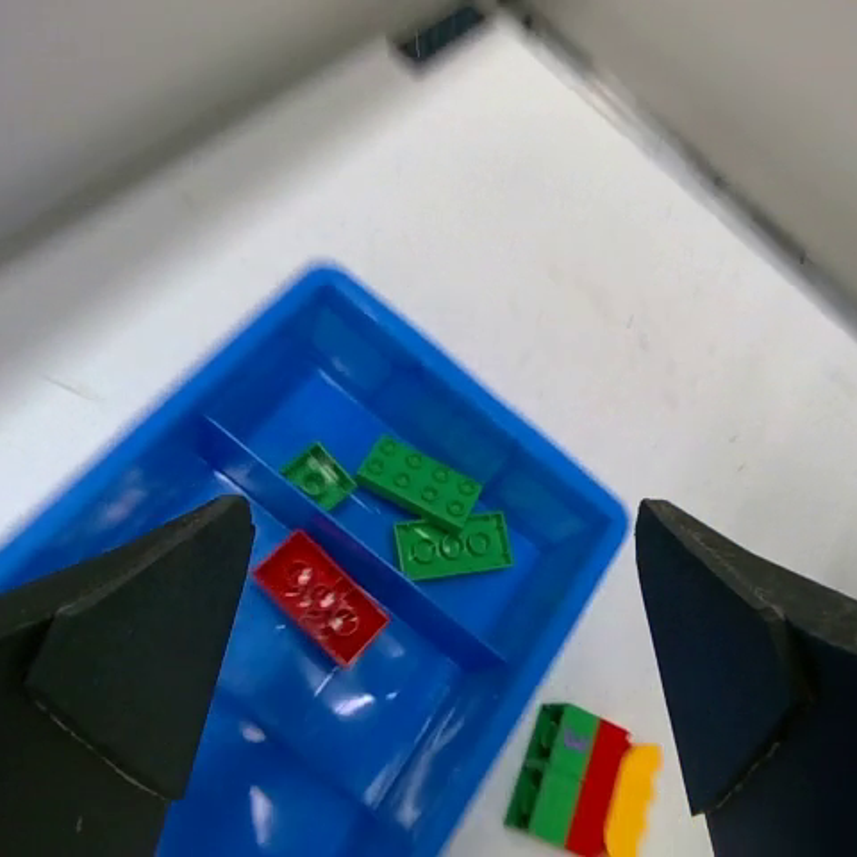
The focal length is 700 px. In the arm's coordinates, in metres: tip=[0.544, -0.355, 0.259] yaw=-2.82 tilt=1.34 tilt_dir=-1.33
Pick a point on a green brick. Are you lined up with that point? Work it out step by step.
Green brick: pixel (397, 472)
Spot straight below the gripper: (299, 651)
Error right in the picture ≈ 0.038 m
Error up in the picture ≈ 0.089 m
Picture right, in the arm's axes = (cos(yaw), sin(yaw)) = (cos(-2.82), sin(-2.82)) = (-0.949, -0.316)
Picture up, in the arm's axes = (-sin(yaw), cos(yaw)) = (0.316, -0.949)
Move = error right × picture right + error up × picture up = 0.038 × (-0.949, -0.316) + 0.089 × (0.316, -0.949) = (-0.008, -0.096) m
Target = tip + move = (0.544, -0.355) + (-0.008, -0.096) = (0.536, -0.451) m
Length of the move = √((-0.008)² + (-0.096)²) = 0.096 m
Lined up (within 0.02 m)? 0.096 ≥ 0.02, so no
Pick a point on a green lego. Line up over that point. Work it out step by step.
Green lego: pixel (432, 554)
Spot straight below the gripper: (299, 651)
Error right in the picture ≈ 0.062 m
Error up in the picture ≈ 0.051 m
Picture right, in the arm's axes = (cos(yaw), sin(yaw)) = (cos(-2.82), sin(-2.82)) = (-0.949, -0.316)
Picture up, in the arm's axes = (-sin(yaw), cos(yaw)) = (0.316, -0.949)
Move = error right × picture right + error up × picture up = 0.062 × (-0.949, -0.316) + 0.051 × (0.316, -0.949) = (-0.043, -0.068) m
Target = tip + move = (0.544, -0.355) + (-0.043, -0.068) = (0.501, -0.423) m
Length of the move = √((-0.043)² + (-0.068)²) = 0.080 m
Lined up before moving (within 0.02 m)? 0.080 ≥ 0.02, so no
